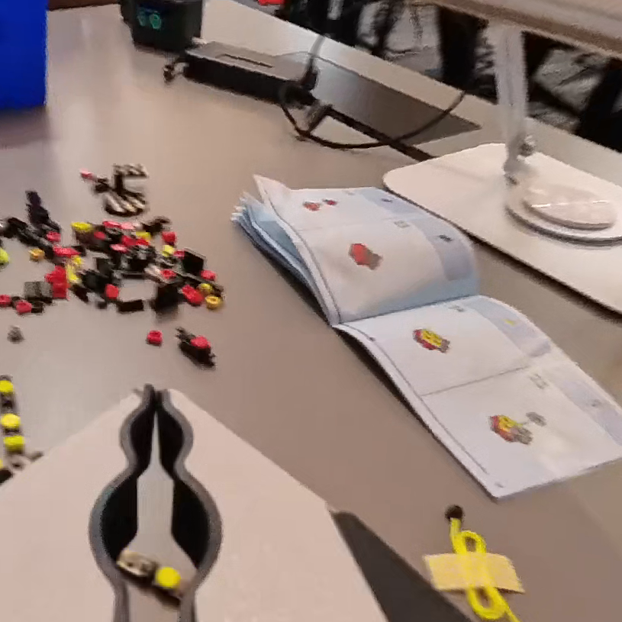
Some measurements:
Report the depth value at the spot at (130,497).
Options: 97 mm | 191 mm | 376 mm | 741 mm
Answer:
97 mm
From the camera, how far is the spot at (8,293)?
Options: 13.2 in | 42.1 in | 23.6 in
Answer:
13.2 in
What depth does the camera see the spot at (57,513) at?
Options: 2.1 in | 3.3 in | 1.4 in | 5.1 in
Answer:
3.3 in
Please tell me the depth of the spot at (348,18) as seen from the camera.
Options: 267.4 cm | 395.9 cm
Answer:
267.4 cm
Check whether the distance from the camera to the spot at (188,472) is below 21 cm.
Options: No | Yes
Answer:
Yes
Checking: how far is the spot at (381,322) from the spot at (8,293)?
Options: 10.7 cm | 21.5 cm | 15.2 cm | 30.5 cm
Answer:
21.5 cm
